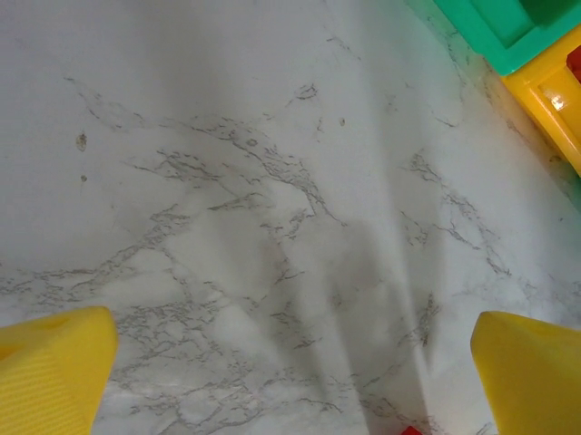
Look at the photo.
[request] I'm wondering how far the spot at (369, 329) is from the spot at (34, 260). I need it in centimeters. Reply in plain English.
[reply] Straight-line distance, the spot at (34, 260) to the spot at (369, 329): 17.7 cm.
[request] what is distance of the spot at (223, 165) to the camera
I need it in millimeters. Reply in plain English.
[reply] The spot at (223, 165) has a depth from the camera of 180 mm.
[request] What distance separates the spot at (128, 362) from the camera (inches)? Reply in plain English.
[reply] Measured from the camera, the spot at (128, 362) is 6.4 in away.
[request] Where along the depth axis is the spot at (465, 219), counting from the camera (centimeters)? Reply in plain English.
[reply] Measured from the camera, the spot at (465, 219) is 24.6 cm away.
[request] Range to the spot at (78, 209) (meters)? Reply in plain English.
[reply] The range from the camera to the spot at (78, 209) is 0.155 m.
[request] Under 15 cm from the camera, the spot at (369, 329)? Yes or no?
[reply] No
